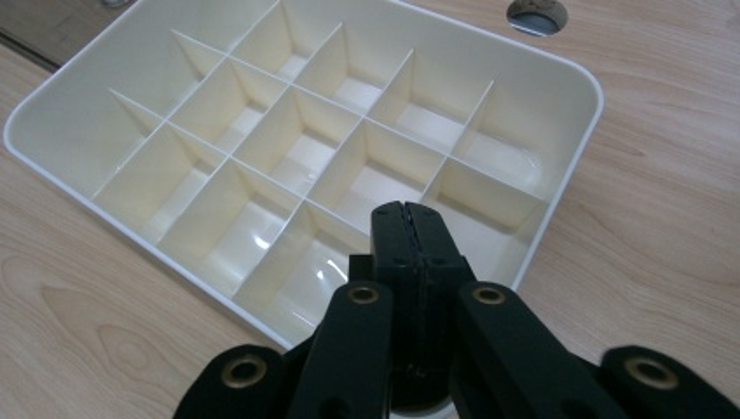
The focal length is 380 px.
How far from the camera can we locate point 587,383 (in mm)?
50

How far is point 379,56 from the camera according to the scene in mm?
274

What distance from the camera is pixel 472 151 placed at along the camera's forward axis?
269 millimetres

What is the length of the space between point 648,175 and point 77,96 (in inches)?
14.90

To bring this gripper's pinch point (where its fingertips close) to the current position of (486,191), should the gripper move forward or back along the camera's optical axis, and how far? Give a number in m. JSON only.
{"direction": "forward", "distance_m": 0.113}

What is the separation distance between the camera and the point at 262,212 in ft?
0.866

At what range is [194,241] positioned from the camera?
0.768 ft

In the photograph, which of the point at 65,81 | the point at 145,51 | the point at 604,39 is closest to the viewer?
the point at 65,81

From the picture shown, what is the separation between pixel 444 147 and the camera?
272mm

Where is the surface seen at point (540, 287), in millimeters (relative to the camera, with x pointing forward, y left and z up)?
(229, -104, -47)

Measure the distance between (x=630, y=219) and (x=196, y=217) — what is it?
0.887 ft

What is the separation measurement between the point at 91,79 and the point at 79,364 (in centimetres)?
18.3

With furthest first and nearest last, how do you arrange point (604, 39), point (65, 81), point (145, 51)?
1. point (604, 39)
2. point (145, 51)
3. point (65, 81)

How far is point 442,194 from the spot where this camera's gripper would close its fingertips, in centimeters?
15.3

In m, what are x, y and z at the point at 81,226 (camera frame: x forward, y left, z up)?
(0.277, 0.212, -0.013)

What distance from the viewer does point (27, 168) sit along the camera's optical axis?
30.2cm

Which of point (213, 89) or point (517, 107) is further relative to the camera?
point (213, 89)

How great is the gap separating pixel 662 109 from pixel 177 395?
376mm

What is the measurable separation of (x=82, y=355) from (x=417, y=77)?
287mm

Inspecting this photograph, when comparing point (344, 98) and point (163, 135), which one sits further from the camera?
point (344, 98)

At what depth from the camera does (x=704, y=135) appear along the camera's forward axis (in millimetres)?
259

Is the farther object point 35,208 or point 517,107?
point 35,208

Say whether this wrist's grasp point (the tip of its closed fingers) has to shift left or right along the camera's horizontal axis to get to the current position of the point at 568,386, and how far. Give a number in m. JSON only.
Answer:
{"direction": "right", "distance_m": 0.018}

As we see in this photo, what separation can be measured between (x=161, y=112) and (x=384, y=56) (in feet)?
0.596

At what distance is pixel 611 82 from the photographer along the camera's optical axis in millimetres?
284

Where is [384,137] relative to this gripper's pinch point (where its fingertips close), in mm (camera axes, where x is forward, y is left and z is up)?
(124, -1, 51)

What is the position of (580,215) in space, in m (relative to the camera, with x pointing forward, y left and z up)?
(0.245, -0.137, -0.004)
